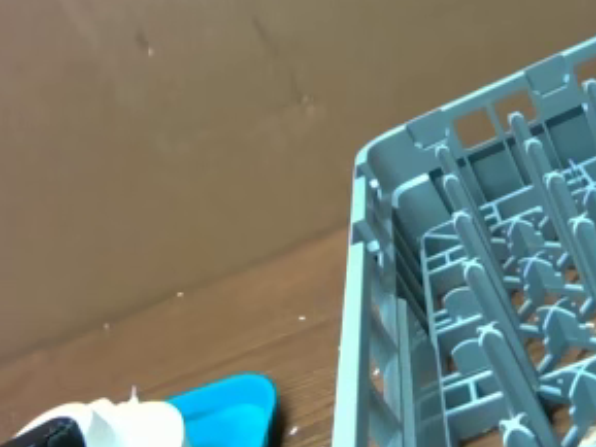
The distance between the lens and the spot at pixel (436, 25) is 54.6 cm.
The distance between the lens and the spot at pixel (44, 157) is 68.7 cm.
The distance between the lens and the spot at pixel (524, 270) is 39.1 cm.
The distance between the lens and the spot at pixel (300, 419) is 43.1 cm.
